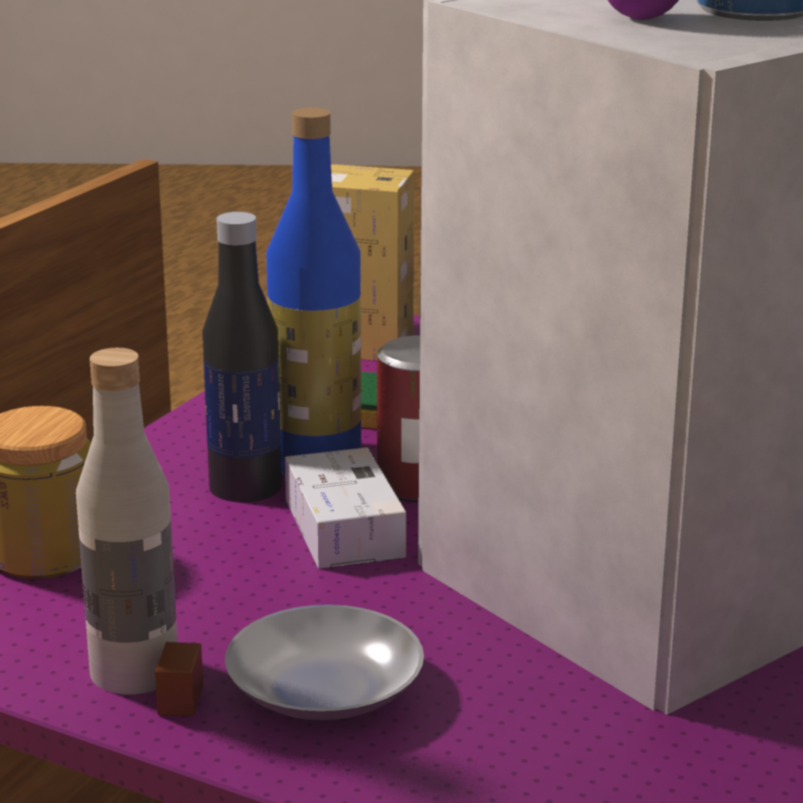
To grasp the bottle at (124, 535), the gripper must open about 5.9 cm.
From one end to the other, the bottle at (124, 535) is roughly 23.6 cm.
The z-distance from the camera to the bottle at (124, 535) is 115.5 cm.
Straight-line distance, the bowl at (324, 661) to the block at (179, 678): 11.3 cm.
